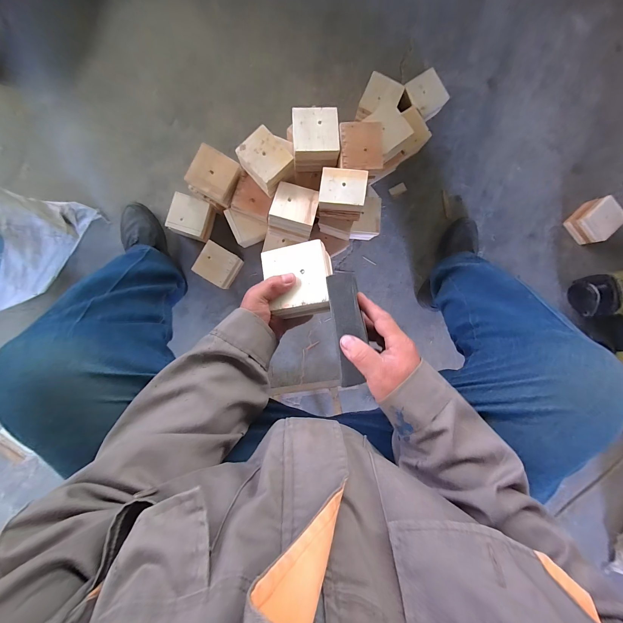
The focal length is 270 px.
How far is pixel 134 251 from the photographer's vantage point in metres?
0.65

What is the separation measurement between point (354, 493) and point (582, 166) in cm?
115.4

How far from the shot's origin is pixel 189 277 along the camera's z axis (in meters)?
0.77

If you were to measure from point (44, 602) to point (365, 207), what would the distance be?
78.5cm

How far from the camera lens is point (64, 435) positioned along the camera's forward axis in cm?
32.0

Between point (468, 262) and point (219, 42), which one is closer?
point (468, 262)

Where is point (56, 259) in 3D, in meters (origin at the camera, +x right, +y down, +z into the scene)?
(-0.692, -0.140, 0.739)

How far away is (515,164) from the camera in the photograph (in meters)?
0.81

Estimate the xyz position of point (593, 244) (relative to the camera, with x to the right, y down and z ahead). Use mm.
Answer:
(846, -200, 817)

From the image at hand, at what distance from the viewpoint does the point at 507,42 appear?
77.8 cm

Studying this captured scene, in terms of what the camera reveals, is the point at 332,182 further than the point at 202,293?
No

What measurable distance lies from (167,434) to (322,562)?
22.6cm

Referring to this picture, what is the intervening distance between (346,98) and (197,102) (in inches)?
16.93

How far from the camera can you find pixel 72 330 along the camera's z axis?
0.35 metres

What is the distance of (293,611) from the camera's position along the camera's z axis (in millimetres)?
126

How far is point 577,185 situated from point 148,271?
1.22 meters

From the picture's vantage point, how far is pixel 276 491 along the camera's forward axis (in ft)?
0.74

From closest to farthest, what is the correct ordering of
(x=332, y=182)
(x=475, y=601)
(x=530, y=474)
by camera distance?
(x=475, y=601) < (x=530, y=474) < (x=332, y=182)

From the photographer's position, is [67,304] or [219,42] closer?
[67,304]

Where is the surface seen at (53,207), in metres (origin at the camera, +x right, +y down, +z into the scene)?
(-0.721, -0.291, 0.761)

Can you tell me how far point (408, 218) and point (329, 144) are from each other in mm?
363

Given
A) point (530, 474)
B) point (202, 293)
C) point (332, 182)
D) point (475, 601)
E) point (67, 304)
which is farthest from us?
point (202, 293)

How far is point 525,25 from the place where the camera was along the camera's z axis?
774 millimetres
